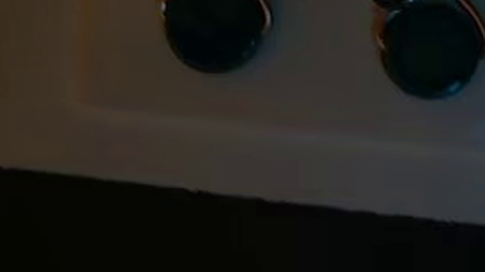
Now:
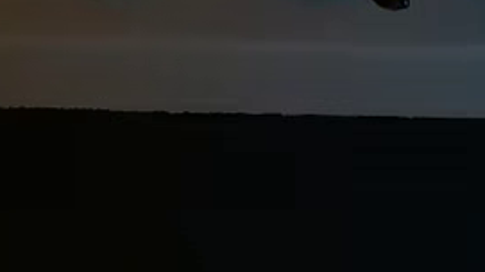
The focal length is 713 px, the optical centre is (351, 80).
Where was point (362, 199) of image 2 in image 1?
out of view
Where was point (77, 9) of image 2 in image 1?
[191, 92]
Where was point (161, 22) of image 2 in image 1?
[269, 111]
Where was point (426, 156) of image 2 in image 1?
out of view
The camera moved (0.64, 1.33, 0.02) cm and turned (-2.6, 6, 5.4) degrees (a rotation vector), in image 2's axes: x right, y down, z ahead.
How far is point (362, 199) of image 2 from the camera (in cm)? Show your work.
Same point in image 1: out of view, so can't triangulate
Depth ≈ 14.8 cm
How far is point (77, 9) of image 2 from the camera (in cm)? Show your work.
Same point in image 1: (191, 92)
Lens distortion: small
With the camera's turn undone = (191, 92) rotated by (2.6, -6, -5.4) degrees = (111, 79)
Shift in y = 79 - 9 = 70 px
Pixels from centre = 79 - 80 = -1 px
Depth = (focal length * move down - pixels from centre * move ahead) / shift = (713 * 1.33 - (-1) * 0.02) / 70 = (948.29 - (-0.02)) / 70 = 948.31 / 70 = 13.5 cm
